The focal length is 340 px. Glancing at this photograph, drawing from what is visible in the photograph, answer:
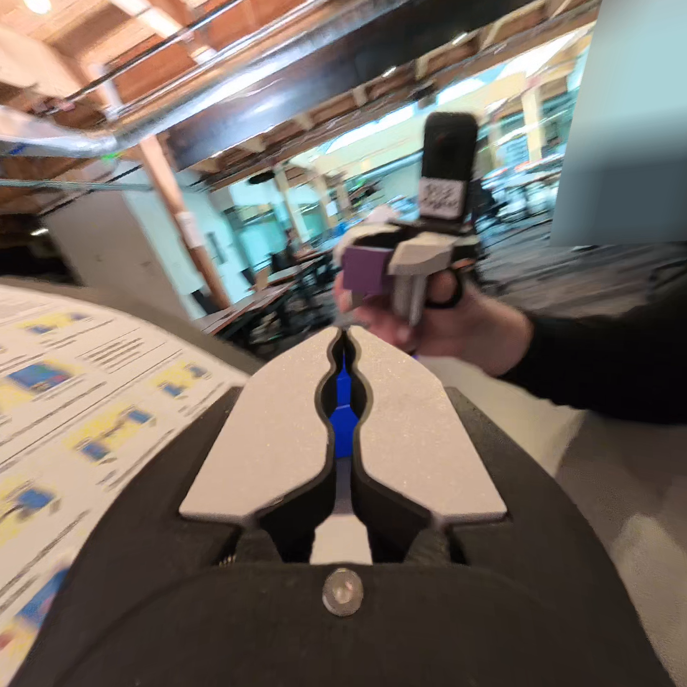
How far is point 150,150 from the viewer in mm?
4138

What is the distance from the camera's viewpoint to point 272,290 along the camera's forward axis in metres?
4.22

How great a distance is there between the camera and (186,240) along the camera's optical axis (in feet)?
14.51

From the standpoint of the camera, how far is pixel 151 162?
413.4 centimetres

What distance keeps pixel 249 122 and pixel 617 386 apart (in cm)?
471.9

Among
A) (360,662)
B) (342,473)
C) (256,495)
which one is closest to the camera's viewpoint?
(360,662)

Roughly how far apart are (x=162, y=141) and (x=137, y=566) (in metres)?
5.60

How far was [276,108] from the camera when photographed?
3960 millimetres

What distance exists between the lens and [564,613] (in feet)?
0.16

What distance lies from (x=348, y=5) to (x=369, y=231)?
3951mm

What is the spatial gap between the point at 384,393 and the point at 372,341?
0.03m

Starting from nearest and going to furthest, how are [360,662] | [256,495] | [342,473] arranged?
[360,662] → [256,495] → [342,473]

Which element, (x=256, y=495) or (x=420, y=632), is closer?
(x=420, y=632)

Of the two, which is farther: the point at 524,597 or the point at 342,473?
the point at 342,473

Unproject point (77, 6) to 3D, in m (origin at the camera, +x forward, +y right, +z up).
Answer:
(2.986, -2.228, 2.813)

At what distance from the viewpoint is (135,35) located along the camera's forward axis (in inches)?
137.08

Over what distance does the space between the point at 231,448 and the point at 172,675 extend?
0.04 metres

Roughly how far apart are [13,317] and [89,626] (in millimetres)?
417

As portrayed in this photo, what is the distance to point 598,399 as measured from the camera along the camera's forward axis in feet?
1.33

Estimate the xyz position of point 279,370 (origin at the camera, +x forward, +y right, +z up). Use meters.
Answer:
(0.101, -0.019, -0.008)

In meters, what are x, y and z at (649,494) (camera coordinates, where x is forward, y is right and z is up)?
(0.333, 0.312, -0.155)

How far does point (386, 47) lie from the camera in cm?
354.0
